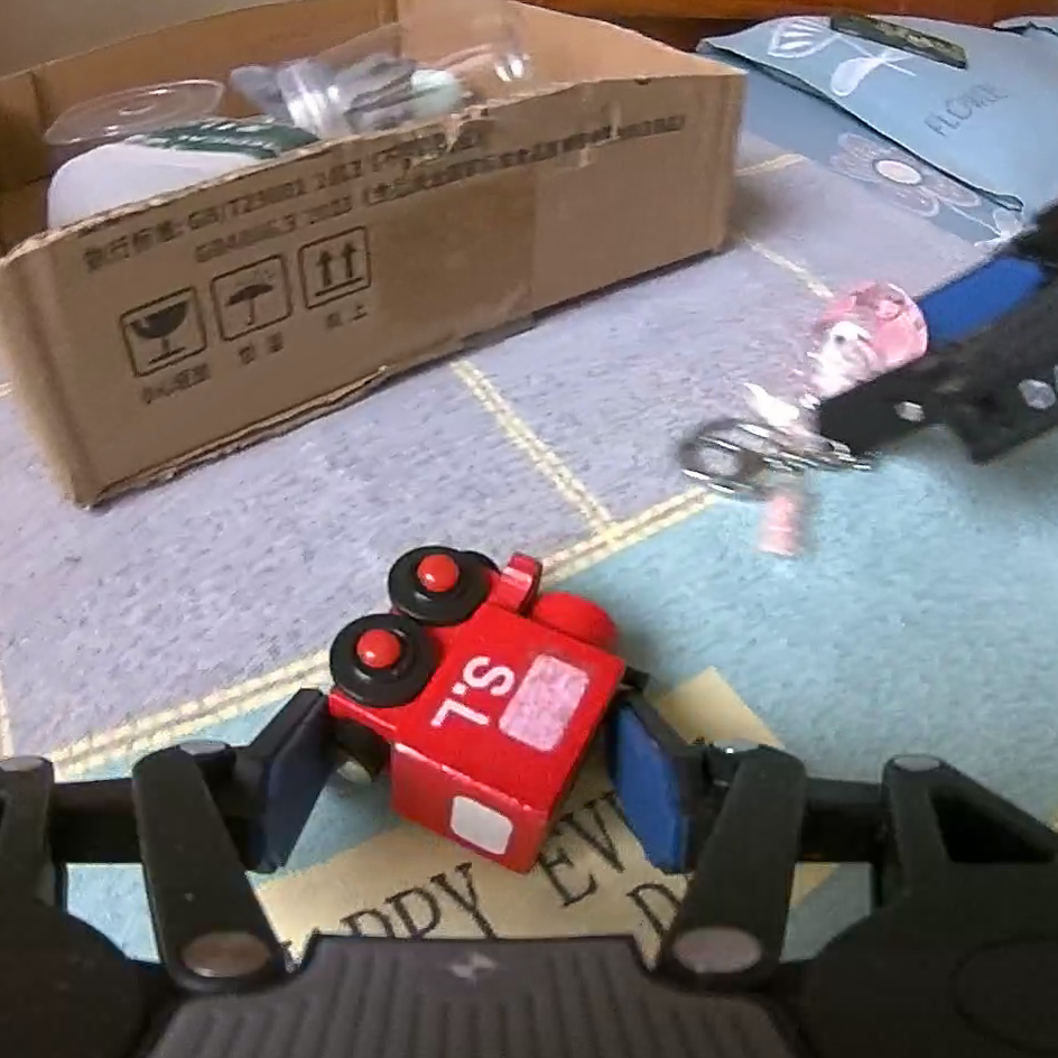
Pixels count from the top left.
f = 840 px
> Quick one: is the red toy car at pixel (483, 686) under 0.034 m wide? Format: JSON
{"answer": false}
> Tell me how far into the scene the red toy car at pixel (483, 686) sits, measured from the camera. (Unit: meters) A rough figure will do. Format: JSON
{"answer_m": 0.13}
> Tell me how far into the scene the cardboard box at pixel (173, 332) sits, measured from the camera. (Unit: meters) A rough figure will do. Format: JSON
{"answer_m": 0.18}
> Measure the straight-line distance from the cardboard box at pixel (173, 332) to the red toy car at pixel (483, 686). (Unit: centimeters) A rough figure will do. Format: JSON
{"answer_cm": 11}
